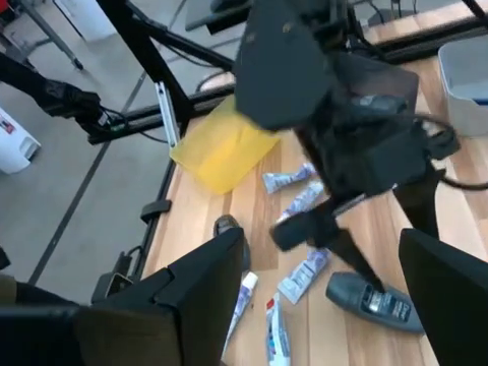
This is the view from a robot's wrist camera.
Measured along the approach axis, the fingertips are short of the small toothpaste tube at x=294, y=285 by 0.264 meters.
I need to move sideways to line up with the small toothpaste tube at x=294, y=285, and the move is 0.007 meters to the left.
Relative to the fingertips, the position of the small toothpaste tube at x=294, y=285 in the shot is lower.
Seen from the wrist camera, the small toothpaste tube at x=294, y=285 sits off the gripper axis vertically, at 0.219 meters down.
